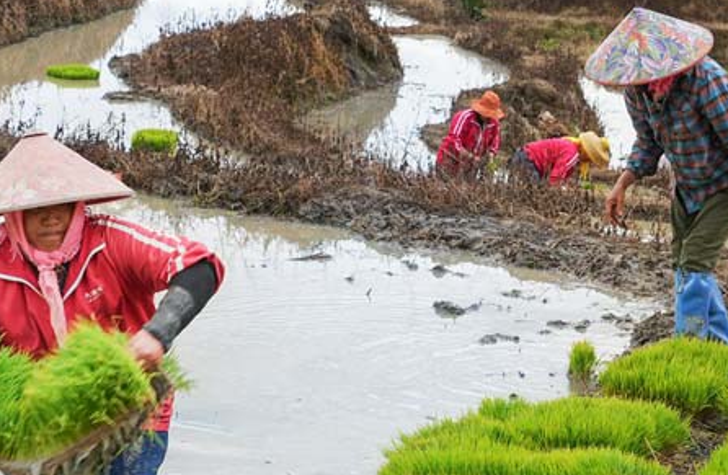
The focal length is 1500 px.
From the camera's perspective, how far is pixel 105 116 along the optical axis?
53.1 feet

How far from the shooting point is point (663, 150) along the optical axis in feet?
22.3

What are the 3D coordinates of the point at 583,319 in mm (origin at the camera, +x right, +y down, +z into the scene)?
(1219, 456, 8495)

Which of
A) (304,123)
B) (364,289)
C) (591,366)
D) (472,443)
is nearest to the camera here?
(472,443)

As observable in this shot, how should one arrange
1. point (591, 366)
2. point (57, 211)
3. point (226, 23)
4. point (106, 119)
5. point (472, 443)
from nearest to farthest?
point (57, 211) → point (472, 443) → point (591, 366) → point (106, 119) → point (226, 23)

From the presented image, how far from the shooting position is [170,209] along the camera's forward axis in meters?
11.2

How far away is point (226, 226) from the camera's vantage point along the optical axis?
1070 centimetres

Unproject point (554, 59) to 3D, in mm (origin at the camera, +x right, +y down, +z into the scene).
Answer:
(3446, -3237, 27788)

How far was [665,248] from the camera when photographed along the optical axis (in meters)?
9.95

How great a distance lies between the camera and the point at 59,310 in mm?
4067

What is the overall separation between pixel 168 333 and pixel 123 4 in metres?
25.7

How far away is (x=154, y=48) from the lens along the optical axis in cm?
2100

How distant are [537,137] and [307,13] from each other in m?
5.54

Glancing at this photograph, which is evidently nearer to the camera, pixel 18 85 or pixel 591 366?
pixel 591 366

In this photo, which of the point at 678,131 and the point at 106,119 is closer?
the point at 678,131

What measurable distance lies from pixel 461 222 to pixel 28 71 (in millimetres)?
10882

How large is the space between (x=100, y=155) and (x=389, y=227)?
2904mm

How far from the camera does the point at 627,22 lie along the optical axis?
251 inches

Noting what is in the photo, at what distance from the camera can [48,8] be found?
82.0ft

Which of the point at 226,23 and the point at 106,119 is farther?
the point at 226,23

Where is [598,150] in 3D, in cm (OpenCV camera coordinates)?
(179, -66, 1170)

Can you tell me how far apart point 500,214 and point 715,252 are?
14.7ft

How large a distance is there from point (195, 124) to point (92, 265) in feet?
38.1
